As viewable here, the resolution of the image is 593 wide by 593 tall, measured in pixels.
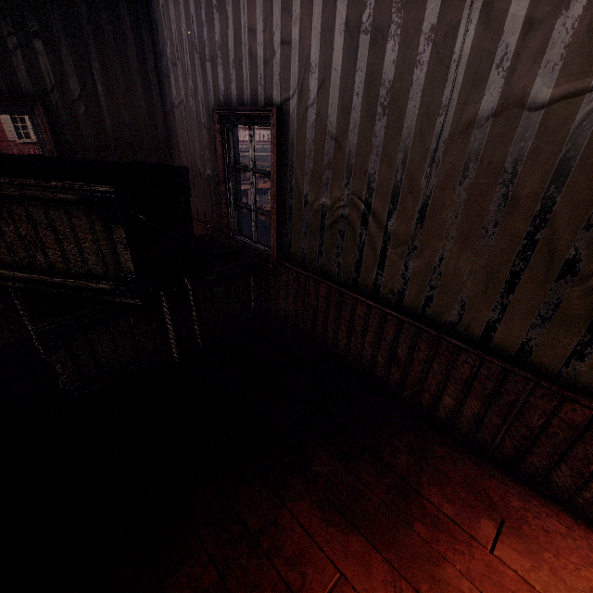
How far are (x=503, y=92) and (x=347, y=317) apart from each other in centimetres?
194

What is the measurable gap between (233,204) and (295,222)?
1.13 meters

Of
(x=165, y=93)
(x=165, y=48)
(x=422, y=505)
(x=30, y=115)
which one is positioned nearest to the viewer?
(x=422, y=505)

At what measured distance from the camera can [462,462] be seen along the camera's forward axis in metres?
2.26

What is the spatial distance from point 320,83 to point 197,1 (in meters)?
1.88

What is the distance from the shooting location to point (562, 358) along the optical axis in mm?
1781

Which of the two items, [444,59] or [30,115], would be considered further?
[30,115]

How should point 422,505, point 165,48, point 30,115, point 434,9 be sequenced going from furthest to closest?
point 165,48 > point 30,115 > point 422,505 > point 434,9

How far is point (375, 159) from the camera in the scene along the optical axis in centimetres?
221

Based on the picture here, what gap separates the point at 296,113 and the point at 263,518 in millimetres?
3089

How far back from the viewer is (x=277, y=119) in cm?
268

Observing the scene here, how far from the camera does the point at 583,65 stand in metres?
1.36

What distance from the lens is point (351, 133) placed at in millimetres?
2275

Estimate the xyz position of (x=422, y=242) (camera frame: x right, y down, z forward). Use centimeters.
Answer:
(92, -39, 216)

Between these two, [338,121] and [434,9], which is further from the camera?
[338,121]

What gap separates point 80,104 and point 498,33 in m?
4.21

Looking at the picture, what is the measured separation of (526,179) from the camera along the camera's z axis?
64.1 inches

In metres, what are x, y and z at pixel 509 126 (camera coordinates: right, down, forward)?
(1.15, -0.92, 1.61)

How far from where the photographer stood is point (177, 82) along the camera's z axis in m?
3.71

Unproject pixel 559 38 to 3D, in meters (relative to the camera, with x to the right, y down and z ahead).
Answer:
(1.22, -1.20, 1.38)

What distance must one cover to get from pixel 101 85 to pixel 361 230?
3685mm

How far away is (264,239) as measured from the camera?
2088cm
